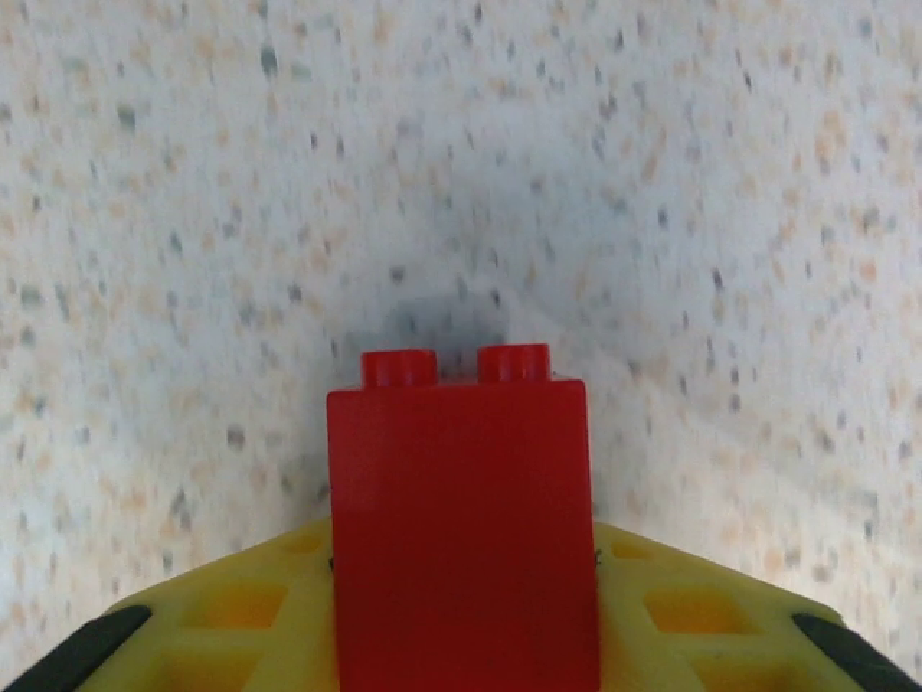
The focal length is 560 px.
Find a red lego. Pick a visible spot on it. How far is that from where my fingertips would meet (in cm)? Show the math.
Where the fingertips would meet: pixel (468, 551), depth ~ 9.3 cm
Red lego: pixel (466, 565), depth ~ 7.0 cm
Forward = object depth - fingertip depth = 7.0 - 9.3 = -2.3 cm
Right of the fingertips ~ -0.1 cm
Down from the fingertips ~ -0.7 cm
Straight-line distance = sqrt(forward**2 + right**2 + down**2) = sqrt((-2.3)**2 + (-0.1)**2 + (-0.7)**2) = 2.4 cm
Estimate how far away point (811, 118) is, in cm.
10.5
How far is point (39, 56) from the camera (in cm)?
9.6
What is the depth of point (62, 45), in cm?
9.7
